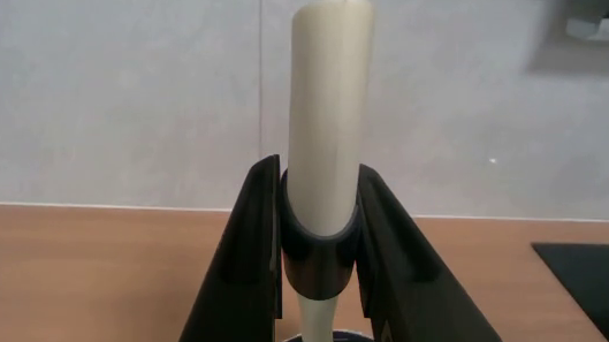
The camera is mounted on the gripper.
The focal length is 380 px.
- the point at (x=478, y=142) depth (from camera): 27 in
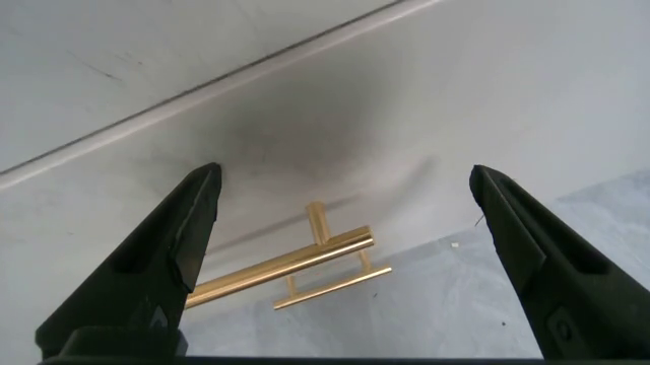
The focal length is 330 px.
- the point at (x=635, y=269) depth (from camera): 19 in
